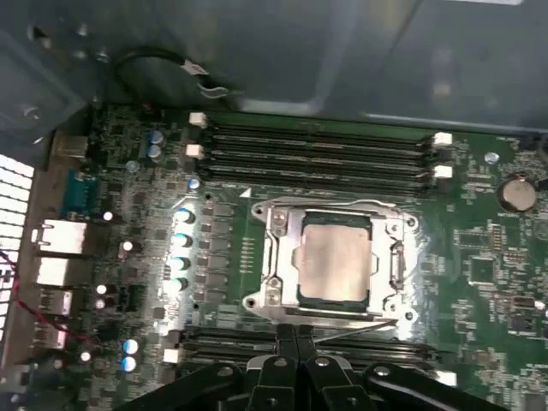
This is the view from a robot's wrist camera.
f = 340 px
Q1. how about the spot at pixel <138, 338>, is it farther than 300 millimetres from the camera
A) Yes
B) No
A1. B)

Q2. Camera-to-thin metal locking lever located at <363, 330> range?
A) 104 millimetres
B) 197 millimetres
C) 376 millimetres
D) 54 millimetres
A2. B)

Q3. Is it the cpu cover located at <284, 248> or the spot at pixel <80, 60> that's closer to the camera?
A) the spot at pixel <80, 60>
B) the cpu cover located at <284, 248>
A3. A)

